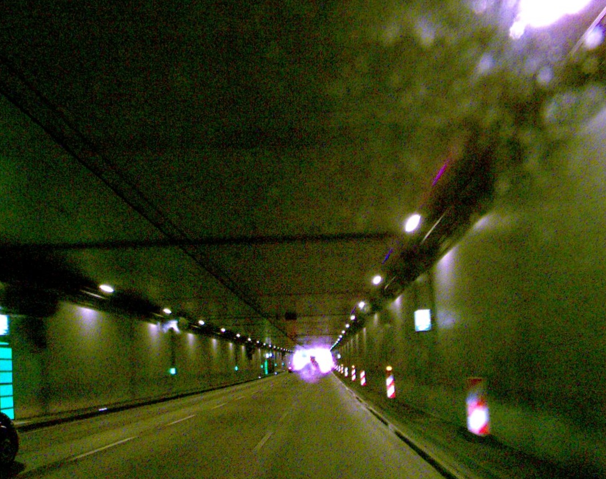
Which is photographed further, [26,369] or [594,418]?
[26,369]

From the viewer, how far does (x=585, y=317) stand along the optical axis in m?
6.34

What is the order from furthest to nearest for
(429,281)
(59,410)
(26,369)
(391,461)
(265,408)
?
1. (265,408)
2. (59,410)
3. (26,369)
4. (429,281)
5. (391,461)

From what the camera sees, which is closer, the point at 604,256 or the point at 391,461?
the point at 604,256

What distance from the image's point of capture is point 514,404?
8.45 metres

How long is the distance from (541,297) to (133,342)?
73.9 ft

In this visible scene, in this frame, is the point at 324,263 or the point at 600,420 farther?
the point at 324,263

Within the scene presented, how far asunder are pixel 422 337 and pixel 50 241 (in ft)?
36.1

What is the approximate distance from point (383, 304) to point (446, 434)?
1632 centimetres

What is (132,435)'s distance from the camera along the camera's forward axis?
1257 cm

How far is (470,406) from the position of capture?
963 cm

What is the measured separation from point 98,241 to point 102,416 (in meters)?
6.86

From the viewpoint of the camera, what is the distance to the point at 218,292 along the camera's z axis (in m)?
25.2

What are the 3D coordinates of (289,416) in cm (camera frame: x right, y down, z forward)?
(-46, 571, 1695)

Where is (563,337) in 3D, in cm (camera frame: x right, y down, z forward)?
(340, 125, 684)

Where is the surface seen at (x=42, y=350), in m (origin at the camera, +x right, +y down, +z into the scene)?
(-8.71, 3.65, 17.77)

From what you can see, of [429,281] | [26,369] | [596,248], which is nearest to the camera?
[596,248]

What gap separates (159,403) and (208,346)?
62.8 ft

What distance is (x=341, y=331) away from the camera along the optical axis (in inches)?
2248

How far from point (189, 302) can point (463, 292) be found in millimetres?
19046

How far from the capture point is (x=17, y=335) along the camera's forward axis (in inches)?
649

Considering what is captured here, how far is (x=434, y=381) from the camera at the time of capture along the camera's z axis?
14.6 m

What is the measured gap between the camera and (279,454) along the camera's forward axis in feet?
30.7
